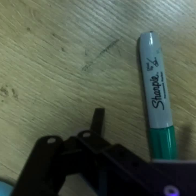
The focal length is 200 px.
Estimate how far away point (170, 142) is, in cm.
17.3
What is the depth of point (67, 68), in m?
0.182
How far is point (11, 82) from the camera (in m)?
0.183
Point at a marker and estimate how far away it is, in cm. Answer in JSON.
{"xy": [157, 87], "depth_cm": 17.1}
